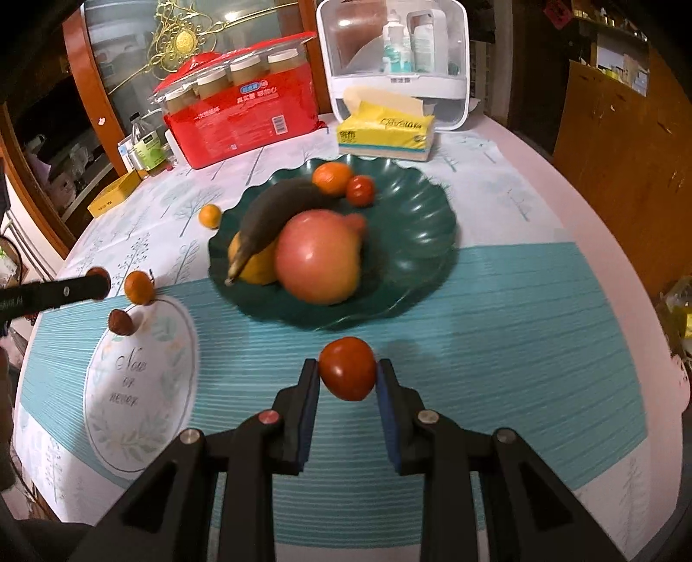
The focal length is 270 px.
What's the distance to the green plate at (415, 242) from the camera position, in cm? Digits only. 22.7
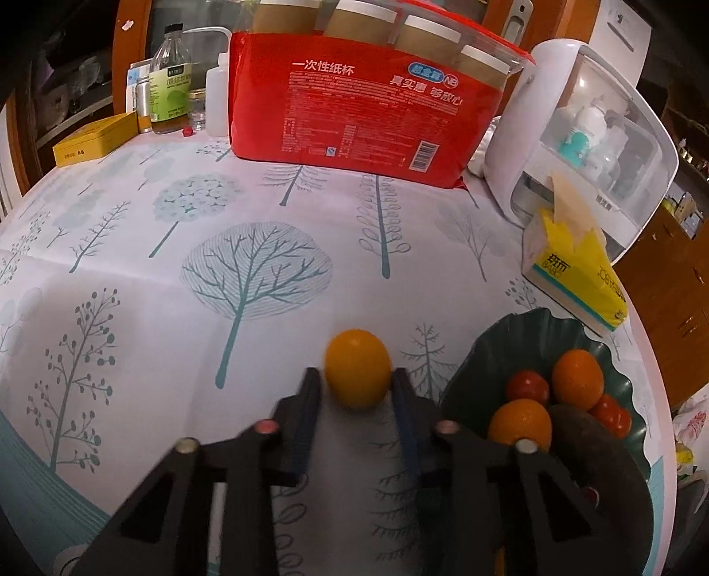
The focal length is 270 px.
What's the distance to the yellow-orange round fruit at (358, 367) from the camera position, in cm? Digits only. 11.1
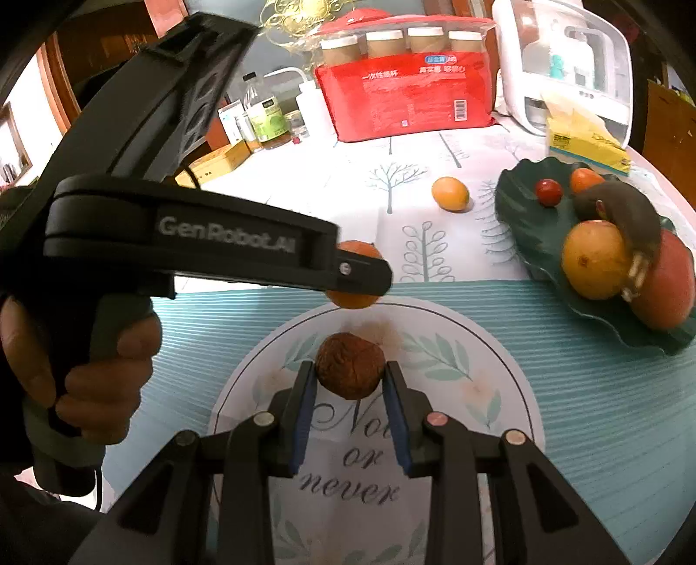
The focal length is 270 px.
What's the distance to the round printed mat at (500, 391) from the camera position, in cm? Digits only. 12.2
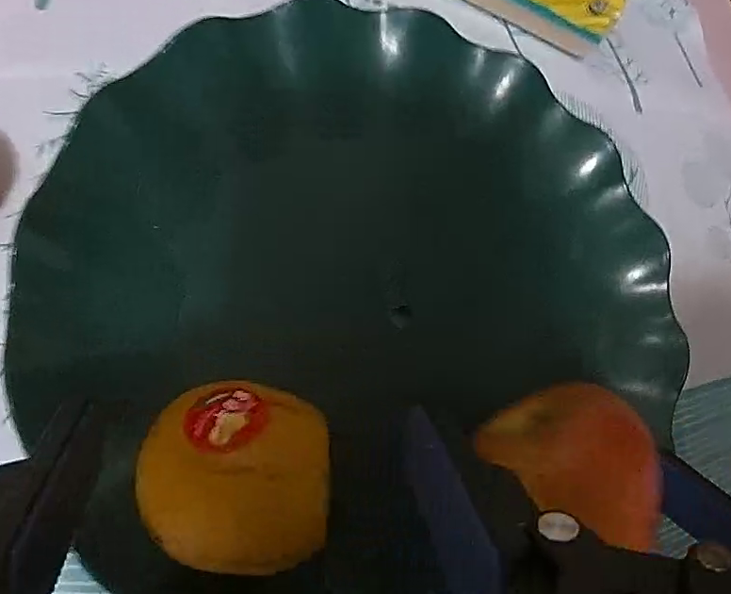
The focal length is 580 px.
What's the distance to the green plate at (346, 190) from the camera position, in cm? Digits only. 20.3
